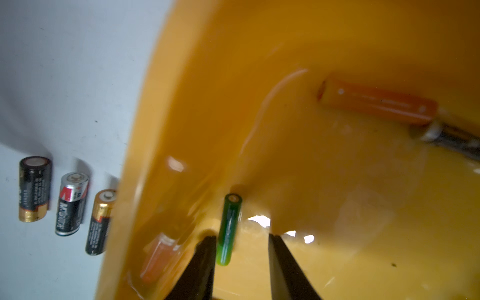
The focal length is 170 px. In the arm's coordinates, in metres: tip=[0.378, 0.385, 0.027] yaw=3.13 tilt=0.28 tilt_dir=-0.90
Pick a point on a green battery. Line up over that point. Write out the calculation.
Green battery: at (229, 228)
Where the gripper would land: (244, 229)
Offset right in the image ≈ -0.007 m
Offset up in the image ≈ 0.005 m
Image right, in the arm's axes = (cos(yaw), sin(yaw)) = (cos(3.13), sin(3.13)) = (-1.000, 0.012)
Image up, in the arm's axes = (-sin(yaw), cos(yaw)) = (-0.012, -1.000)
Move = offset right × image right + offset up × image up = -0.007 × (-1.000, 0.012) + 0.005 × (-0.012, -1.000) = (0.007, -0.005) m
Goal = tip + move = (0.378, 0.385) + (0.007, -0.005) = (0.385, 0.380) m
Length of the move = √(0.007² + (-0.005)²) = 0.009 m
Lined up before the move (within 0.02 m)? 0.009 < 0.02, so yes
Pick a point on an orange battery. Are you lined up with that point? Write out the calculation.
Orange battery: at (376, 104)
Where the gripper would land: (244, 229)
Offset right in the image ≈ 0.058 m
Offset up in the image ≈ 0.073 m
Image right, in the arm's axes = (cos(yaw), sin(yaw)) = (cos(3.13), sin(3.13)) = (-1.000, 0.012)
Image up, in the arm's axes = (-sin(yaw), cos(yaw)) = (-0.012, -1.000)
Move = offset right × image right + offset up × image up = 0.058 × (-1.000, 0.012) + 0.073 × (-0.012, -1.000) = (-0.059, -0.072) m
Goal = tip + move = (0.378, 0.385) + (-0.059, -0.072) = (0.319, 0.313) m
Length of the move = √((-0.059)² + (-0.072)²) = 0.093 m
Lined up (within 0.02 m)? 0.093 ≥ 0.02, so no
